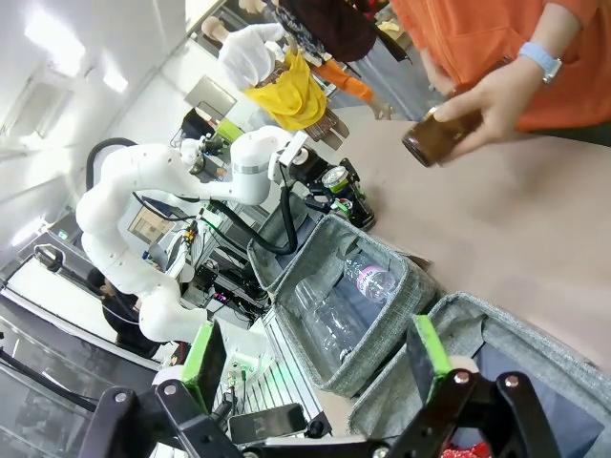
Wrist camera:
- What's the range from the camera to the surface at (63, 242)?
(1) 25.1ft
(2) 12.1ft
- (2)
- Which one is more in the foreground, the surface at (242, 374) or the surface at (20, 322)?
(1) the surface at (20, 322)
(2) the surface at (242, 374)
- (2)
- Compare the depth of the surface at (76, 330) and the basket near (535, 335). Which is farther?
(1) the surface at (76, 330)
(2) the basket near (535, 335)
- (1)
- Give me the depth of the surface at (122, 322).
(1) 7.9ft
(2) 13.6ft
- (1)
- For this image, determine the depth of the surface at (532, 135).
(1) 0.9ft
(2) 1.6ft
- (2)
